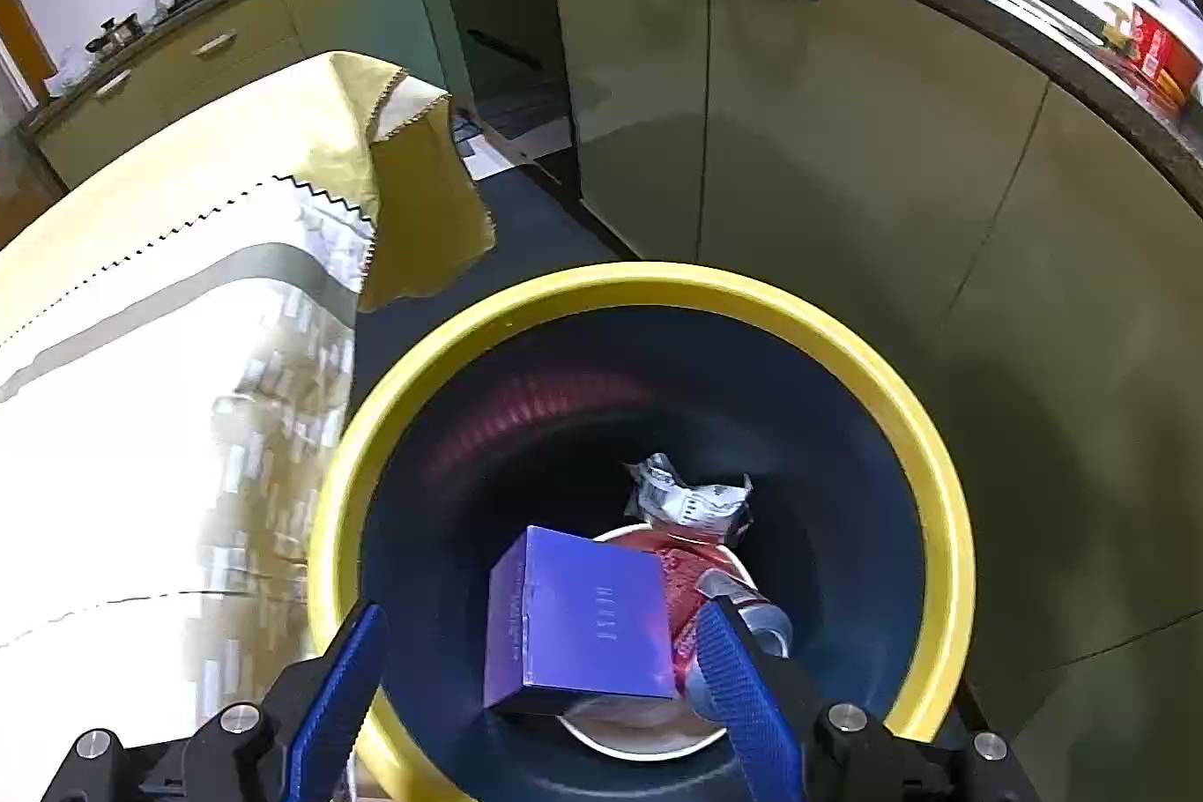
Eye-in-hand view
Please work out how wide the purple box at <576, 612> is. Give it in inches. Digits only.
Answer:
3.3
